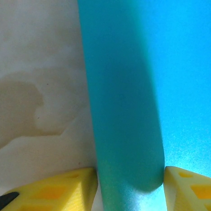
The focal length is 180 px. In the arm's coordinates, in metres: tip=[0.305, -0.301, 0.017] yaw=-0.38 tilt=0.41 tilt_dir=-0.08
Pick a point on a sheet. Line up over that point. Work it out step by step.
Sheet: at (193, 90)
Where the gripper would land: (128, 174)
Error right in the image ≈ 0.036 m
Error up in the image ≈ 0.042 m
Image right, in the arm's axes = (cos(yaw), sin(yaw)) = (cos(-0.38), sin(-0.38)) = (0.929, -0.371)
Image up, in the arm's axes = (-sin(yaw), cos(yaw)) = (0.371, 0.929)
Move = error right × image right + error up × image up = 0.036 × (0.929, -0.371) + 0.042 × (0.371, 0.929) = (0.049, 0.026) m
Target = tip + move = (0.305, -0.301) + (0.049, 0.026) = (0.354, -0.275) m
Distance to move = √(0.049² + 0.026²) = 0.055 m
Lined up already (within 0.02 m)? 0.055 ≥ 0.02, so no
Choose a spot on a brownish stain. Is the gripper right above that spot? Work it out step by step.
Brownish stain: at (17, 108)
Where the gripper would land: (128, 174)
Error right in the image ≈ -0.045 m
Error up in the image ≈ 0.041 m
Image right, in the arm's axes = (cos(yaw), sin(yaw)) = (cos(-0.38), sin(-0.38)) = (0.929, -0.371)
Image up, in the arm's axes = (-sin(yaw), cos(yaw)) = (0.371, 0.929)
Move = error right × image right + error up × image up = -0.045 × (0.929, -0.371) + 0.041 × (0.371, 0.929) = (-0.027, 0.055) m
Target = tip + move = (0.305, -0.301) + (-0.027, 0.055) = (0.278, -0.246) m
Distance to move = √((-0.027)² + 0.055²) = 0.061 m
Lined up (within 0.02 m)? 0.061 ≥ 0.02, so no
